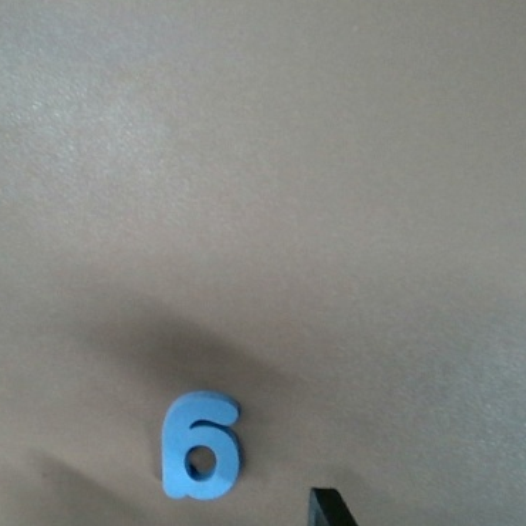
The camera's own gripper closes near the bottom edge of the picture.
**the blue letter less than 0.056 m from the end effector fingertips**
yes

